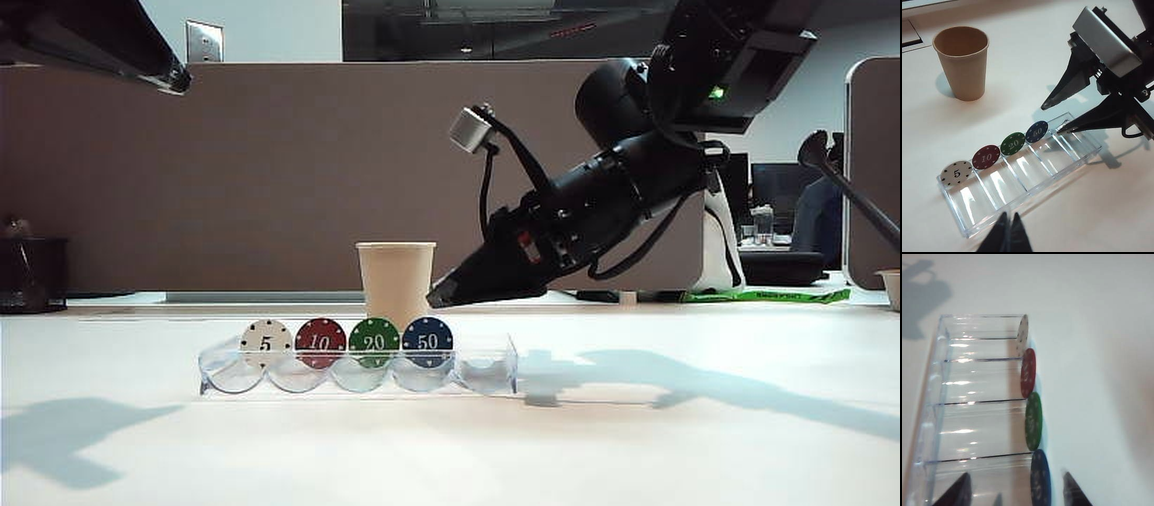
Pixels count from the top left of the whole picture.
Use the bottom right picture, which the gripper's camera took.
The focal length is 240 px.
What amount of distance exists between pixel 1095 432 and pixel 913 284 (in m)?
0.249

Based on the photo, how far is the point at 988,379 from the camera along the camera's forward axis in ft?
0.660

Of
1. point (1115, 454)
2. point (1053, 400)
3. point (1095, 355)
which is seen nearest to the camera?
point (1115, 454)

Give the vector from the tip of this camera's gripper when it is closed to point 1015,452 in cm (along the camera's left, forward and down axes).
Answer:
(0.5, 7.1, 1.3)

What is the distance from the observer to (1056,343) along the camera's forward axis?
0.763 feet

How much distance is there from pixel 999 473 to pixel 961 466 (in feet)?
0.082

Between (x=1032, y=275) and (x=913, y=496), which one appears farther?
(x=1032, y=275)

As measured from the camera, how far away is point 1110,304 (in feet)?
0.907

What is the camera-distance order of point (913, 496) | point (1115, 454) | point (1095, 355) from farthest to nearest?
point (1095, 355) → point (1115, 454) → point (913, 496)

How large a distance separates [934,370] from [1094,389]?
136 mm

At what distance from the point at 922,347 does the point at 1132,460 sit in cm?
19.6

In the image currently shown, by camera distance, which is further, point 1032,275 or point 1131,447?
point 1032,275

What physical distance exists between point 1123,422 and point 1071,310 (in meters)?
0.139

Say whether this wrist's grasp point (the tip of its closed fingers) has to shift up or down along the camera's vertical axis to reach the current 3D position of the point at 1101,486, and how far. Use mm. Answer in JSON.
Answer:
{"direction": "down", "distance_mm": 34}

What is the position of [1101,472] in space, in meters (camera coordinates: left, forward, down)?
(-0.051, 0.162, 0.063)

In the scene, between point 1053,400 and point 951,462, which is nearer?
point 951,462

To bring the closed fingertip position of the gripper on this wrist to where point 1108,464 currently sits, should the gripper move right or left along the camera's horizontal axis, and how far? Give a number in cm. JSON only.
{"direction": "right", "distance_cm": 6.0}

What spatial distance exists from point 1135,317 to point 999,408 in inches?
7.36

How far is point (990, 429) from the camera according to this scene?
17.6 cm

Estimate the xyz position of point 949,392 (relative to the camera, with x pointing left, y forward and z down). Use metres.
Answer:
(0.061, 0.192, 0.010)

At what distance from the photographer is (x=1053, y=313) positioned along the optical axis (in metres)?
0.260

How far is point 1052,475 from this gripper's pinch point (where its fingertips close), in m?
0.071

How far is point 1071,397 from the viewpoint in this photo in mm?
197

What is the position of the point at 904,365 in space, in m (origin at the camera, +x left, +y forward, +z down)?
(0.103, 0.207, -0.013)

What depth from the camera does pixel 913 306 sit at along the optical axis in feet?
0.825

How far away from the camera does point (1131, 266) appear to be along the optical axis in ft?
1.088

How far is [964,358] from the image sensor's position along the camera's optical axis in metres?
0.213
